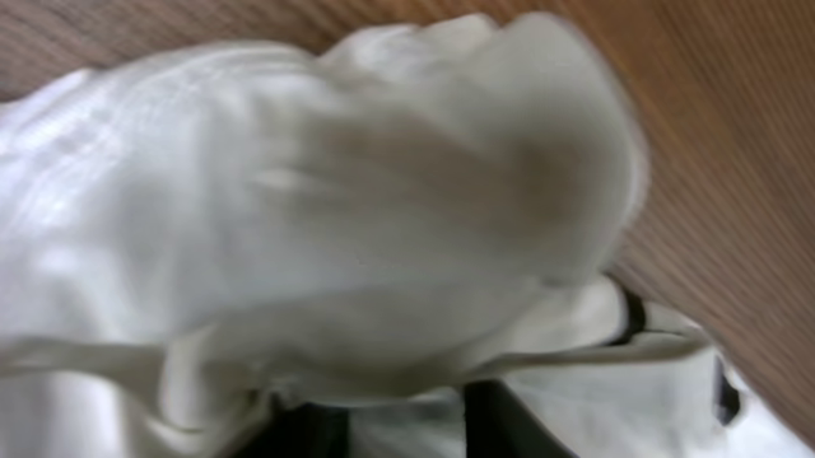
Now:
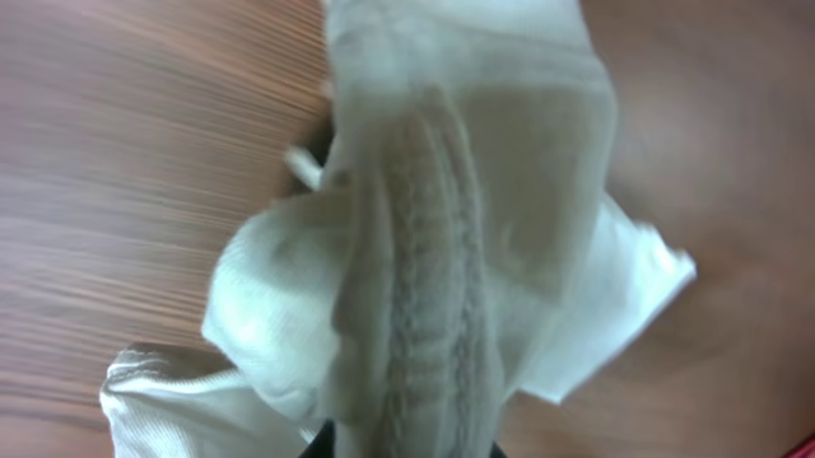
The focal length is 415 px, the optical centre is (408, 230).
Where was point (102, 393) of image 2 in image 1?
out of view
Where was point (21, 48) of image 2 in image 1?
out of view
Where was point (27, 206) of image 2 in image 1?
out of view
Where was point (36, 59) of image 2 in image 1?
out of view
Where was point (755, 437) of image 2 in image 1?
out of view
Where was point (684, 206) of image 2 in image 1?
out of view
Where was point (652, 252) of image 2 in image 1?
out of view
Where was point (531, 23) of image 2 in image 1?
out of view
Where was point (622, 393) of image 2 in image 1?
out of view
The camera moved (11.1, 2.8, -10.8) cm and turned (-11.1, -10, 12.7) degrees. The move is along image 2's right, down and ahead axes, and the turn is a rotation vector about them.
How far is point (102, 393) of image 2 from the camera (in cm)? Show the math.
Match in image 1: out of view, so can't triangulate
Depth by eye ≈ 25.2 cm
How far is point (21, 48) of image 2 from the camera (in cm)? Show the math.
Match in image 1: out of view, so can't triangulate
Depth by eye ≈ 16.9 cm
